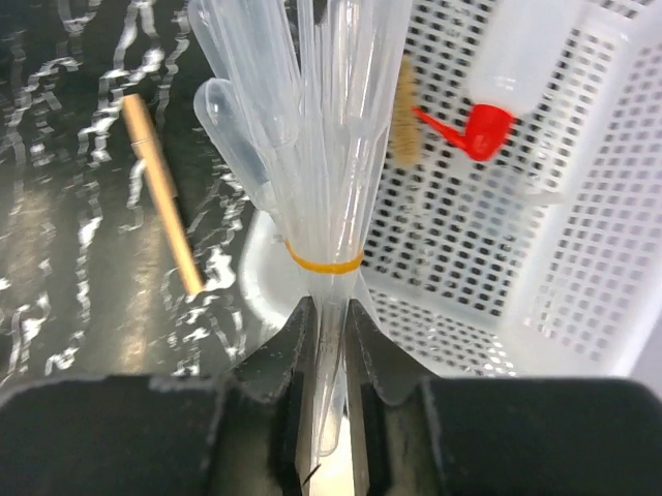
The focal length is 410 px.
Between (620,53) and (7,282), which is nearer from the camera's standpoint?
(620,53)

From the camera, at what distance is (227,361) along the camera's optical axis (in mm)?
379

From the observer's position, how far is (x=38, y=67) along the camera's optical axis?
13.81 inches

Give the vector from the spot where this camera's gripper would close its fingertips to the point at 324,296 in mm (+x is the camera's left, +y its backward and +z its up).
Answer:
(2, 16, 5)

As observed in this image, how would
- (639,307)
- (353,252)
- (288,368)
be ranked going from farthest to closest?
(639,307) > (353,252) > (288,368)

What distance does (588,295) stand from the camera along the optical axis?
0.997 feet

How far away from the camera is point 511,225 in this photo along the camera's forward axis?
0.358 meters

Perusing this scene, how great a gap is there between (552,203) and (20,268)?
0.487m

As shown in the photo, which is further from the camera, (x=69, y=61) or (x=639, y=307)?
(x=69, y=61)

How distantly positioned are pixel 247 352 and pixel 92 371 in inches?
14.57

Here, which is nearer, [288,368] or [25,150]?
[288,368]

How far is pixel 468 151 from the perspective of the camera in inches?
12.39

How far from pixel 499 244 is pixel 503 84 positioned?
0.443 feet

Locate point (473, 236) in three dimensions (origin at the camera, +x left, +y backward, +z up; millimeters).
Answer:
(-124, -364, 15)

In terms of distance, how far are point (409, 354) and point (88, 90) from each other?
0.388m

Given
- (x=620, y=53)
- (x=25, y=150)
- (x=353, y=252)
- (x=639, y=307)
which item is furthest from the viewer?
(x=25, y=150)

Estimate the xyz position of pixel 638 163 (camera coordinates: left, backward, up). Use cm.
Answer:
(-22.7, -29.9, 6.6)

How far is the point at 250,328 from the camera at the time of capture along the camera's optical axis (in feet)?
1.230

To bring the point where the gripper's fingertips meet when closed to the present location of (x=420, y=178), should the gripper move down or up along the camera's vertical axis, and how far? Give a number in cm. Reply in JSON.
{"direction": "up", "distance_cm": 8.5}

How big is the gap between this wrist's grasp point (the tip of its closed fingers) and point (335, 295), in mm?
18

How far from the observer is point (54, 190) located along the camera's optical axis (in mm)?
363

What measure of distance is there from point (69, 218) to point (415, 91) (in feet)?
1.076

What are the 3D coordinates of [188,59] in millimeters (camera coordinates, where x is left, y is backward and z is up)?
(127, -349, 168)

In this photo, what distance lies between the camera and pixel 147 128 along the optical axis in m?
0.341

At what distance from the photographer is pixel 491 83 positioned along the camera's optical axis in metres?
0.296

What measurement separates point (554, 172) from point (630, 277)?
0.119 m

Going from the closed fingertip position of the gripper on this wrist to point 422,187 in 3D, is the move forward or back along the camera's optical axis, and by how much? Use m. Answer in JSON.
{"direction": "forward", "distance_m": 0.206}
